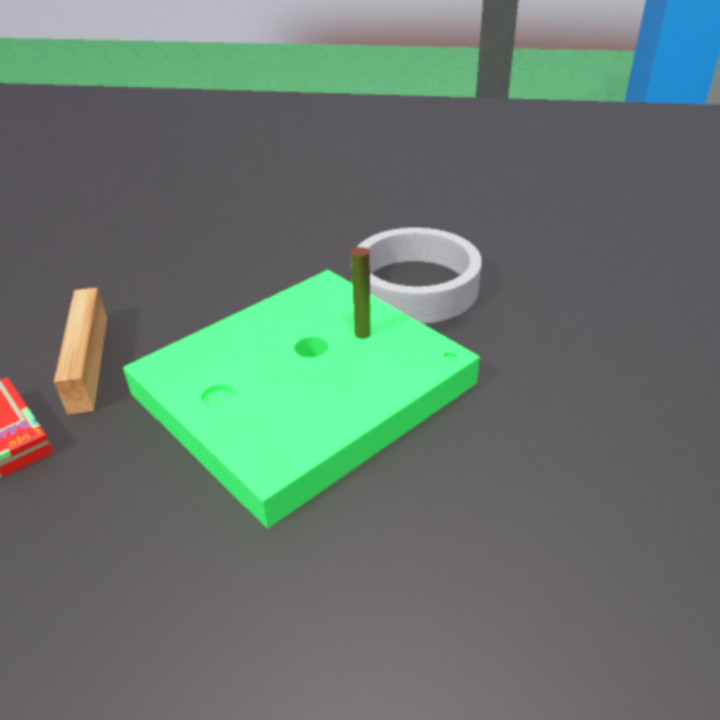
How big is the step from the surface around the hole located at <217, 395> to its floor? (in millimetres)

about 4 millimetres

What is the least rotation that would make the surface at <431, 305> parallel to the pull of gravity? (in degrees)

about 0°

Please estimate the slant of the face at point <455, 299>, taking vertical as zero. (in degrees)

about 0°

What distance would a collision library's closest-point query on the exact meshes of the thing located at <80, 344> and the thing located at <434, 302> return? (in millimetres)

about 172 millimetres

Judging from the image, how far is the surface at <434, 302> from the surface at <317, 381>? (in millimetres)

about 112 millimetres

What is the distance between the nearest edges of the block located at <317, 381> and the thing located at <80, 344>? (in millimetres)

about 20 millimetres

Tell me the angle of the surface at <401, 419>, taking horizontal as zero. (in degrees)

about 89°

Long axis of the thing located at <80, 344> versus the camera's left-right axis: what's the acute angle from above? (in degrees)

about 78°

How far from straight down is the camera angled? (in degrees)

about 52°

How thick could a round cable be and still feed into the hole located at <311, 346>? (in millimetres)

about 21 millimetres

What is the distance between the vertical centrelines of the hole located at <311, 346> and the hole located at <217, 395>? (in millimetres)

about 65 millimetres

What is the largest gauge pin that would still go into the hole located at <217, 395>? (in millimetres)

about 18 millimetres

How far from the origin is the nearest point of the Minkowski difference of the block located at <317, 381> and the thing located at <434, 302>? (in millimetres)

about 6 millimetres

